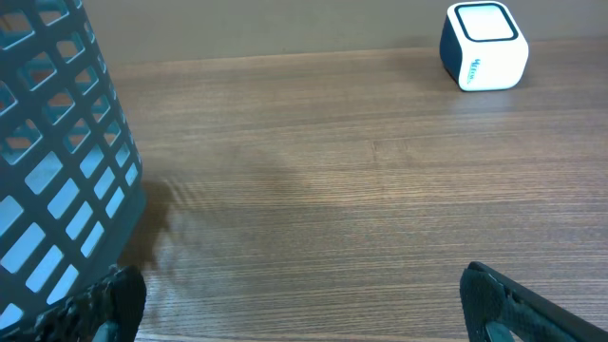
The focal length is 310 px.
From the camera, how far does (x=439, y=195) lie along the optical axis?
30.6 cm

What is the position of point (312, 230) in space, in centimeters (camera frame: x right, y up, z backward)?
(0.7, -5.4, -28.5)

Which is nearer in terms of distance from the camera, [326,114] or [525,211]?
[525,211]

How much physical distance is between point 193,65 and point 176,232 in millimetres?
396

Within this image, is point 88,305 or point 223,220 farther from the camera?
point 223,220

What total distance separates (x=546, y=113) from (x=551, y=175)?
4.95 inches

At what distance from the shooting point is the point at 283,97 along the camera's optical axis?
468 millimetres

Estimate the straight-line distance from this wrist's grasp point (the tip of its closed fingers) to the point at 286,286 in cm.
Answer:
16.3

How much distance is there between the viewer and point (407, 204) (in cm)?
29.9

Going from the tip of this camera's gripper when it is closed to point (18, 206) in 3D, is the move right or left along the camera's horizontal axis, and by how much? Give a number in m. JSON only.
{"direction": "left", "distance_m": 0.159}

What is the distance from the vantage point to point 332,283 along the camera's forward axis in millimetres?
246

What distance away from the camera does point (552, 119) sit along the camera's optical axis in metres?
0.385

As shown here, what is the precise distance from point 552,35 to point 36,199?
76.4 centimetres

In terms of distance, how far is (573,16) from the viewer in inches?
21.06

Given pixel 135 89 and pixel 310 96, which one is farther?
pixel 135 89

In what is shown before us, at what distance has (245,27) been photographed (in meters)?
0.556

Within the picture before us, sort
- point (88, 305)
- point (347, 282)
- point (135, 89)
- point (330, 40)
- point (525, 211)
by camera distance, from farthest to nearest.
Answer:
point (330, 40)
point (135, 89)
point (525, 211)
point (347, 282)
point (88, 305)

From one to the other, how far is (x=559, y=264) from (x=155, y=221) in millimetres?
358

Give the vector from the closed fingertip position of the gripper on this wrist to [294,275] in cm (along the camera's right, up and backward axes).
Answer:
(-0.7, -5.2, -15.8)

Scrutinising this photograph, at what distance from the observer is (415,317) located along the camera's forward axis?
0.222 metres

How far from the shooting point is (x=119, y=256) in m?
0.271

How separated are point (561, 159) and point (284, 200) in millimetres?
304

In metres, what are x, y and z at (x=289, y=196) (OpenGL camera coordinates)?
(-0.016, -0.025, -0.318)

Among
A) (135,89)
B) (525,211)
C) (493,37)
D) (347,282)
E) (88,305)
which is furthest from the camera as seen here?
(135,89)

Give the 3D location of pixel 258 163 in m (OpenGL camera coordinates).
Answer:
(-0.054, 0.009, -0.359)

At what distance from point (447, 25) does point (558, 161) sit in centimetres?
25.1

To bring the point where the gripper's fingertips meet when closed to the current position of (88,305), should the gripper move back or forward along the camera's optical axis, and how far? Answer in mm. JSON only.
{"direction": "back", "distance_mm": 23}
